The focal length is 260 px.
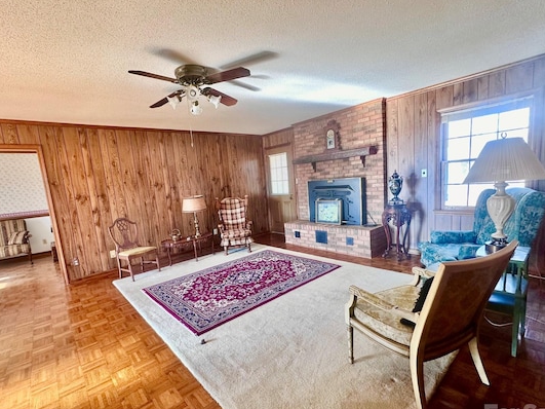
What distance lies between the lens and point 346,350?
1.85m

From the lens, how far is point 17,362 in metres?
1.92

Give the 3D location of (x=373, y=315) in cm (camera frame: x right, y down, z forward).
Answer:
(61, 69, 158)

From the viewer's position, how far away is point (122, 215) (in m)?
4.28

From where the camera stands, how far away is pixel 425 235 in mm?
3852

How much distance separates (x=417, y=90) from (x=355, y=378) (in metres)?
3.66

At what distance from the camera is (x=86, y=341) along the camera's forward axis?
216 cm

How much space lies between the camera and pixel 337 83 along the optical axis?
3205mm

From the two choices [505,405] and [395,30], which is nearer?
[505,405]

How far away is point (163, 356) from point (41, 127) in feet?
12.2

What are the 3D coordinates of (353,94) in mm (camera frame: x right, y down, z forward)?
(1093, -1488, 3678)

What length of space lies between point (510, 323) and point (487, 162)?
4.29 ft

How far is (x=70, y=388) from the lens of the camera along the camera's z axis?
161cm

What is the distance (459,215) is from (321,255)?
1920 mm

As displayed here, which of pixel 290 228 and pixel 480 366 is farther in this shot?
pixel 290 228

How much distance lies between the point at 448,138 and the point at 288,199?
314 centimetres

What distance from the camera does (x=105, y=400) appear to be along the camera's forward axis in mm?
1507

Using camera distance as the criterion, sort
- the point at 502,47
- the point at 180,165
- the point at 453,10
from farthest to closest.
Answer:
the point at 180,165, the point at 502,47, the point at 453,10

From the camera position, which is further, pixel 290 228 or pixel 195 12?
pixel 290 228

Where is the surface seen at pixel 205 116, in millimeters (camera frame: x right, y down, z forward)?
(-1073, -1376, 4152)

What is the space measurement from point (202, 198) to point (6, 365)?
302 centimetres

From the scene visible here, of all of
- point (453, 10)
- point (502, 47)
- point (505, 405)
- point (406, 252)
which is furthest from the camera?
point (406, 252)

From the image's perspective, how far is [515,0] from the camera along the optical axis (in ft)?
6.15
